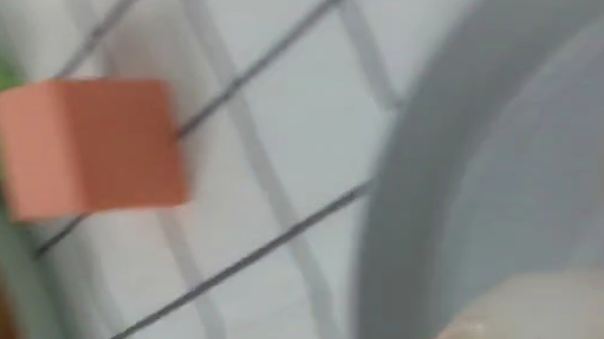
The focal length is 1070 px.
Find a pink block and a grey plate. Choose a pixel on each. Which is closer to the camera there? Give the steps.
Pink block: pixel (84, 131), depth ≈ 27.1 cm
Grey plate: pixel (489, 196), depth ≈ 21.1 cm
Compare the depths: 21.1 < 27.1
Closer: grey plate
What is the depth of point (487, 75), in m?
0.196
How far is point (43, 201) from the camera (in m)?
0.284
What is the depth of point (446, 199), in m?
0.214
